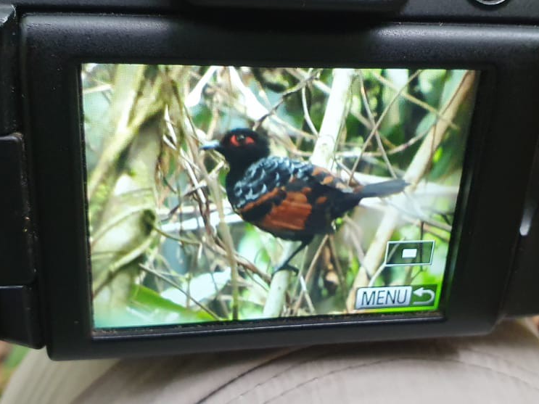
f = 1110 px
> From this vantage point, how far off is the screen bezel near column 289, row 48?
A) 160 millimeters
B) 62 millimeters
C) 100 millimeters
A
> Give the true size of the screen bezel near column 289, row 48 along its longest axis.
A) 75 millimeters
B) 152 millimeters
A
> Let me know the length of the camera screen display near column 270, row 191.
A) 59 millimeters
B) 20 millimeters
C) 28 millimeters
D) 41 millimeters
A
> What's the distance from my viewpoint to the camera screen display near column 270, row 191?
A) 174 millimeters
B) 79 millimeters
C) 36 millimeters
A
